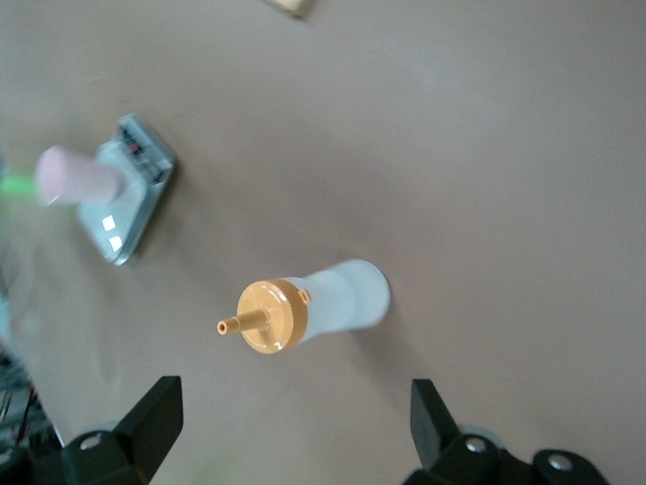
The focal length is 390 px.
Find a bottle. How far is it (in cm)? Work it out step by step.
Pixel: (284, 312)
Opposite edges: (295, 277), (311, 338)
Span in pixels = √((311 - 295)² + (338 - 277)²) = 63 px
True span ≈ 4.7 cm
Distance from the camera = focal length · true span / span in pixels = 390 · 4.7 / 63 = 29.1 cm
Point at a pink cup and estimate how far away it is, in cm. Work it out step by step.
Pixel: (68, 177)
Opposite edges: (77, 153), (79, 201)
Span in pixels = √((79 - 77)² + (201 - 153)²) = 48 px
True span ≈ 6.6 cm
Distance from the camera = focal length · true span / span in pixels = 390 · 6.6 / 48 = 53.6 cm
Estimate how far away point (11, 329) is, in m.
0.892
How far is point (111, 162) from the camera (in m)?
0.614
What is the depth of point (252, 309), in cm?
28.1
